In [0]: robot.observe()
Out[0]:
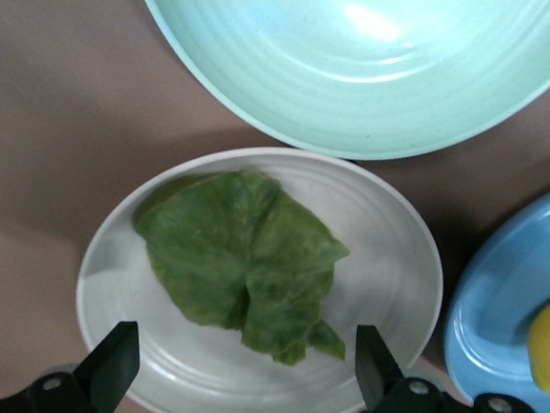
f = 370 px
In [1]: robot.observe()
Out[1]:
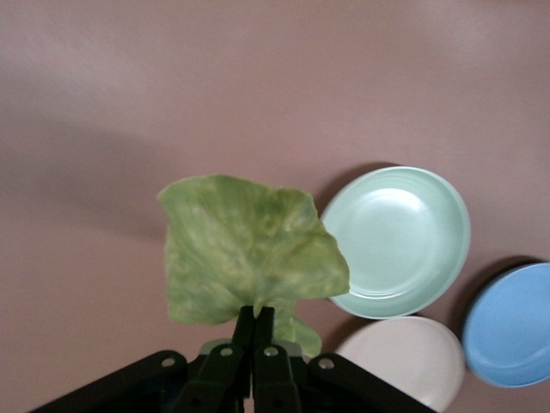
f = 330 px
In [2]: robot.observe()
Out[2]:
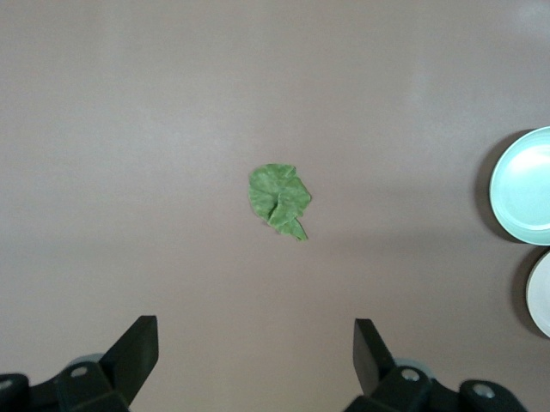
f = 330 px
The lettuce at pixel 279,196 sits 57.7 cm from the camera.
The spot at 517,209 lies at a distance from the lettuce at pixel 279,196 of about 40.9 cm.
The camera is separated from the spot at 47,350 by 63.3 cm.
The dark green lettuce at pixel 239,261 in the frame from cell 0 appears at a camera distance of 18.7 cm.
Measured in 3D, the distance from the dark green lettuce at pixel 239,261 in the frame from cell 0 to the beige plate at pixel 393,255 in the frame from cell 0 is 8.8 cm.
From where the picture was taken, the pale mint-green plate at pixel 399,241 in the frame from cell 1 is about 42.5 cm away.
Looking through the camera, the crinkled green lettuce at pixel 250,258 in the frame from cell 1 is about 15.1 cm away.
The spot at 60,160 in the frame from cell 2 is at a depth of 58.2 cm.
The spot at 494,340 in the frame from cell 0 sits 24.9 cm from the camera.
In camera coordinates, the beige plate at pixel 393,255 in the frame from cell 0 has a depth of 20.9 cm.
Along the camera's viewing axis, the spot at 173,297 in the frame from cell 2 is 61.2 cm out.
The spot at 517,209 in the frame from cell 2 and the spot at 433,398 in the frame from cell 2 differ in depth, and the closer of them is the spot at 433,398 in the frame from cell 2.
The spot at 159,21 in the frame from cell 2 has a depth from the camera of 54.7 cm.
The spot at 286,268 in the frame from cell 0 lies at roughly 19.1 cm from the camera.
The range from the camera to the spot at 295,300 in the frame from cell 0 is 20.1 cm.
